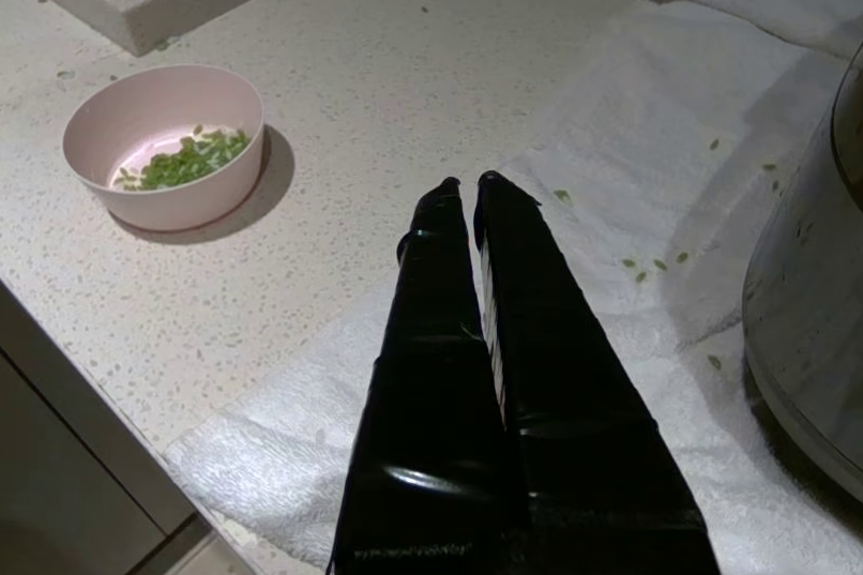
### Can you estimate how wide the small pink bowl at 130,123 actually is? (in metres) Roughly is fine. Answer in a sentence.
The small pink bowl at 130,123 measures 0.12 metres across.

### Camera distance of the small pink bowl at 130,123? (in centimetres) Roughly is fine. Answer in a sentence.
From where the picture was taken, the small pink bowl at 130,123 is about 45 centimetres away.

